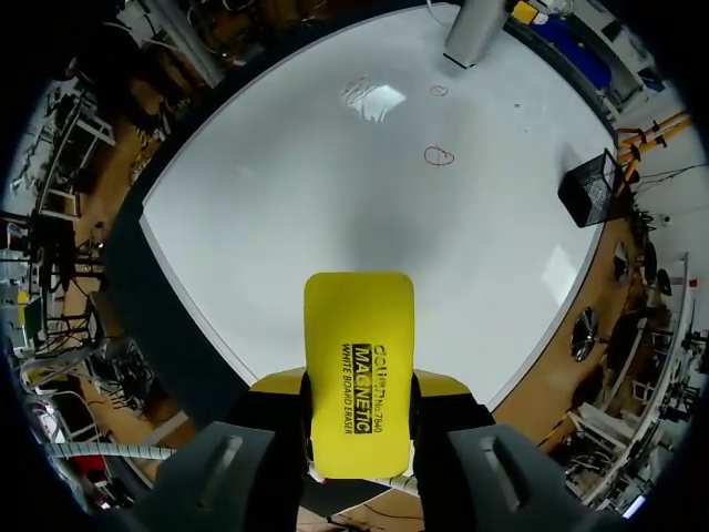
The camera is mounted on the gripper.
(1) How far off is the surface at (x=253, y=258) from the surface at (x=526, y=197)?
Solution: A string stretched from the surface at (x=526, y=197) to the surface at (x=253, y=258) would measure 349 mm.
(2) Estimate how far from the lens the surface at (x=541, y=311) is.
Solution: Along the camera's viewing axis, the surface at (x=541, y=311) is 235 mm out.
(3) does the surface at (x=207, y=246) sit further than 200 mm away from the lens
Answer yes or no.
Solution: yes
(4) What's the camera depth reading for the surface at (x=526, y=197)?
Solution: Along the camera's viewing axis, the surface at (x=526, y=197) is 239 mm out.
(5) Pick the nearer of the surface at (x=352, y=410) and the surface at (x=253, y=258).
Solution: In this photo, of the surface at (x=352, y=410) and the surface at (x=253, y=258), the one closer to the camera is the surface at (x=352, y=410).
